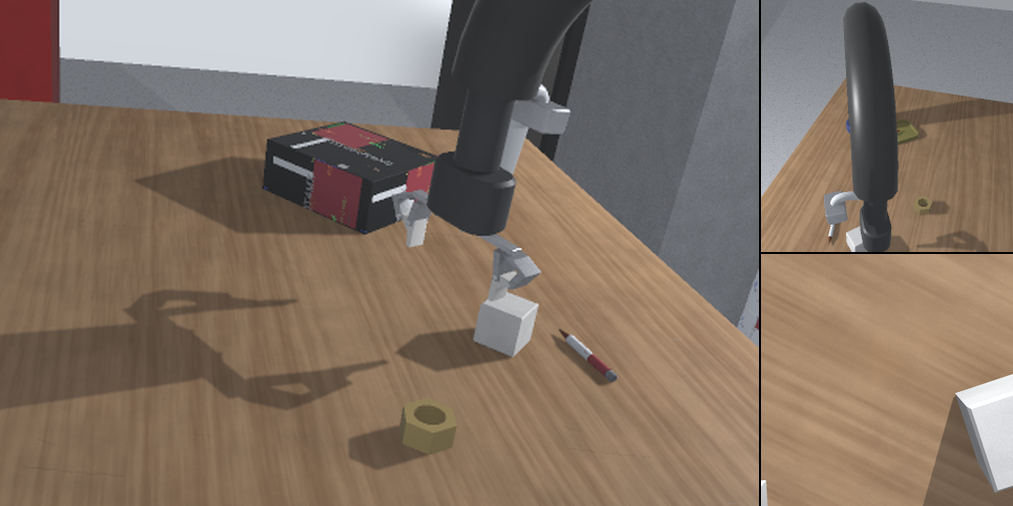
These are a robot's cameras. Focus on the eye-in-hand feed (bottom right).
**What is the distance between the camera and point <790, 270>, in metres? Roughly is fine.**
0.19 metres.

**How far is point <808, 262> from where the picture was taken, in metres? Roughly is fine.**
0.19 metres.

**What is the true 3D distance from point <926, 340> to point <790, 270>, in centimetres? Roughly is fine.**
8 centimetres.

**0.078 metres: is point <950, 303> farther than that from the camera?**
Yes.

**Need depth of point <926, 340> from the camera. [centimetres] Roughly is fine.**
19 centimetres.

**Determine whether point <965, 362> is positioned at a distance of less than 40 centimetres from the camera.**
Yes.

